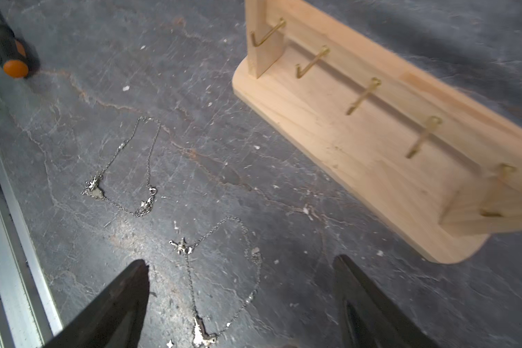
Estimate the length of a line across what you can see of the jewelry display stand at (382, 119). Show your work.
Actual size ≈ 10.2 cm
Opposite edges: (338, 181), (420, 69)
Size in pixels = √((420 - 338)² + (181 - 69)²) = 139 px
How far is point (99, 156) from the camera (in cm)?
25.0
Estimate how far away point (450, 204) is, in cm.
19.1
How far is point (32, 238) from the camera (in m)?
0.23
